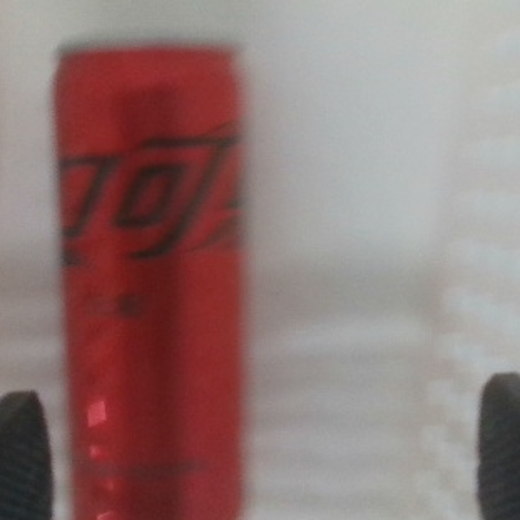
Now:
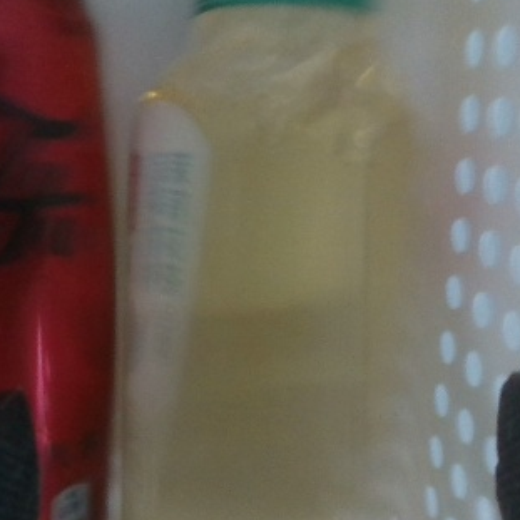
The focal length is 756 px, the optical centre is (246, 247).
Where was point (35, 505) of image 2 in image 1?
on the gripper
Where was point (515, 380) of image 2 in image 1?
on the gripper
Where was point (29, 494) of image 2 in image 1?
on the gripper
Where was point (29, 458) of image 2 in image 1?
on the gripper
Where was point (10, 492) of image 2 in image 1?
on the gripper
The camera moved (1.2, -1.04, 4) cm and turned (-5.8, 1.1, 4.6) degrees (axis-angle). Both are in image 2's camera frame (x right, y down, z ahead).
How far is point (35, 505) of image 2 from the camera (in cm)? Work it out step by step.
Same point in image 1: it moves with the camera, so can't triangulate
Depth by eye: about 11.9 cm
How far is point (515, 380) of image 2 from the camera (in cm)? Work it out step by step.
Same point in image 1: it moves with the camera, so can't triangulate
Depth by eye: about 11.6 cm
